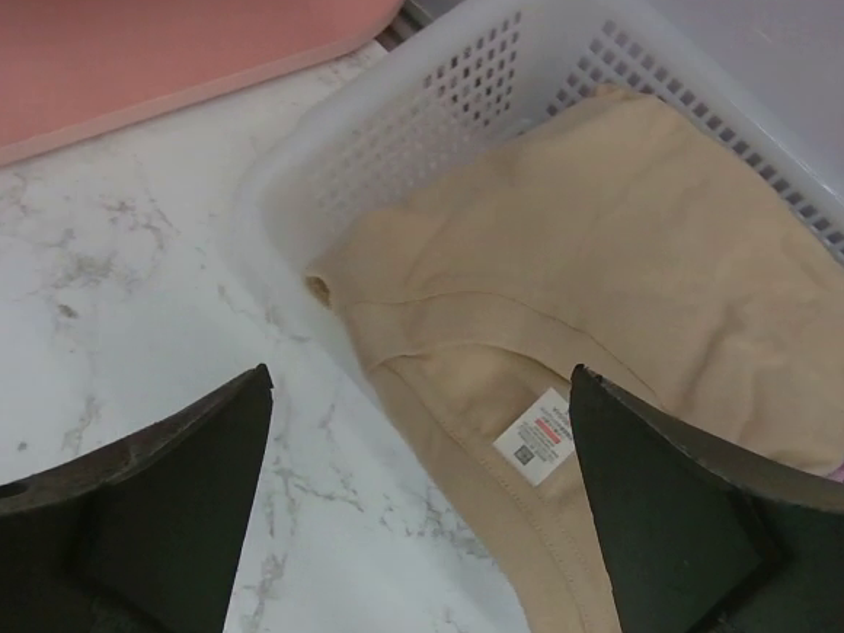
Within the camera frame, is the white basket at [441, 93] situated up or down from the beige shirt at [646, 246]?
Up
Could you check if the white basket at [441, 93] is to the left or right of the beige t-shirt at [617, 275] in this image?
Left
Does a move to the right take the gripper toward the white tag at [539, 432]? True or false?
True
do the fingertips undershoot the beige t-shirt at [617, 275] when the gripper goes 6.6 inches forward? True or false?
False
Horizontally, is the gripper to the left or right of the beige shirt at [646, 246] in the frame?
Left
